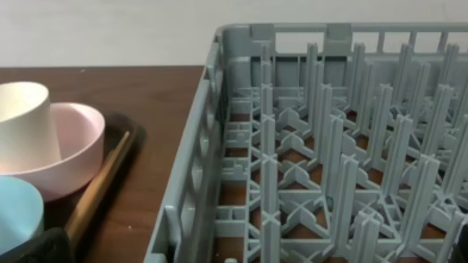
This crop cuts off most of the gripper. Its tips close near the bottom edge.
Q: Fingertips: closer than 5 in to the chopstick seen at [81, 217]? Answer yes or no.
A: no
